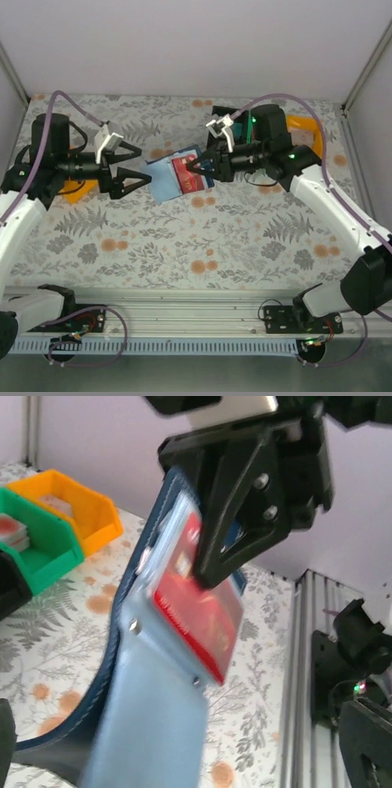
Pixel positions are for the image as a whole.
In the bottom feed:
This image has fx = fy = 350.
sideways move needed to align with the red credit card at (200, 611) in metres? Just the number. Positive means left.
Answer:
-0.012
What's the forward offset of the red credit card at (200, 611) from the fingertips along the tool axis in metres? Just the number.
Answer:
0.088
